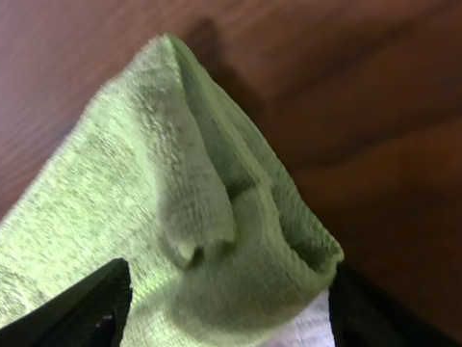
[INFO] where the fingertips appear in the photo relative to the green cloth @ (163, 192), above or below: below
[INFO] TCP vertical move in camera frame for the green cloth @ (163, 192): up
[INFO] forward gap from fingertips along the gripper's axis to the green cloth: 1.9 centimeters
